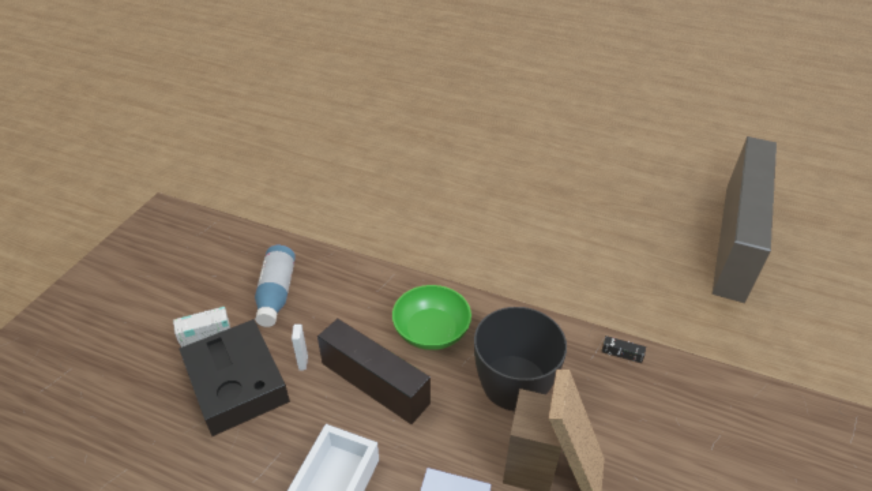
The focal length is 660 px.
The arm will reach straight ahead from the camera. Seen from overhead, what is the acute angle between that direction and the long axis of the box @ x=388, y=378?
roughly 54 degrees
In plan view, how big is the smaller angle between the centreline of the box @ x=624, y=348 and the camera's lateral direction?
roughly 20 degrees
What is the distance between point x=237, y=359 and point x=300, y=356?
roughly 8.6cm
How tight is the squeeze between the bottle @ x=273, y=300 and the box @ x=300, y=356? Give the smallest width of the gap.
roughly 6.6cm
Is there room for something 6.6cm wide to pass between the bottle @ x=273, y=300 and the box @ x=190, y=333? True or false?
false
